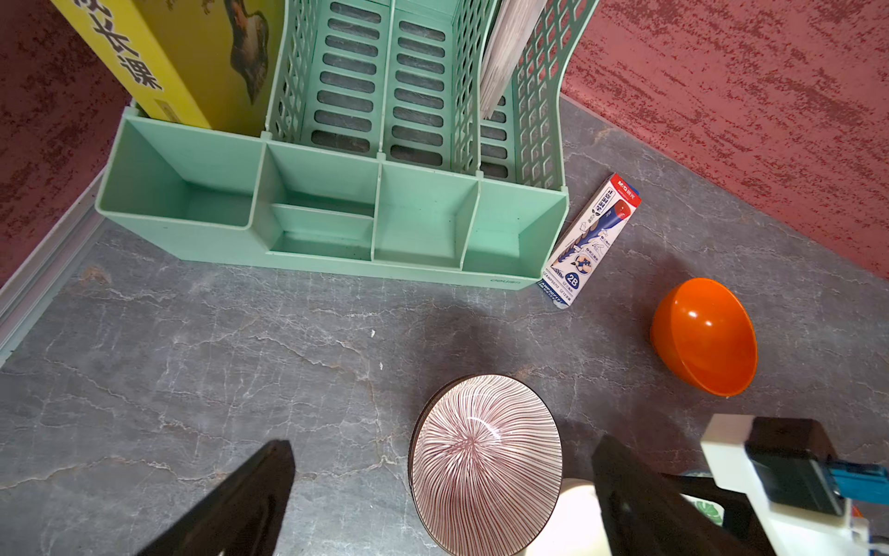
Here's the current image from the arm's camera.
(1) To line the hand up with the green organiser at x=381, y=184, how far left or right, and how far up or down? Round it. Reply in plain English.
Solution: The lateral and vertical move bringing the gripper in line with the green organiser is 5 cm left and 3 cm up.
(2) Estimate the distance between the fingertips and the glossy orange bowl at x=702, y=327. Round it. Reply in plain English.
Solution: Straight-line range from the fingertips to the glossy orange bowl: 40 cm.
(3) How far from the camera would you say the green organiser is? Round it. Reply in plain English.
Solution: The green organiser lies at roughly 26 cm from the camera.
